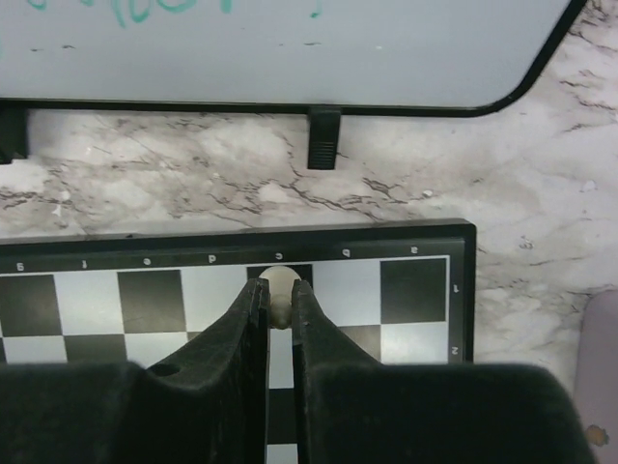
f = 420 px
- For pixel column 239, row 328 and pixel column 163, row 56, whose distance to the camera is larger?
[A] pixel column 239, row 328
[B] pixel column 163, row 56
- [B]
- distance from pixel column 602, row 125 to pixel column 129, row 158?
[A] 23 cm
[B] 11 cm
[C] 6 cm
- [A]
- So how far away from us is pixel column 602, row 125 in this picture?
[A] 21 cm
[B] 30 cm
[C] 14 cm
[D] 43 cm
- [A]
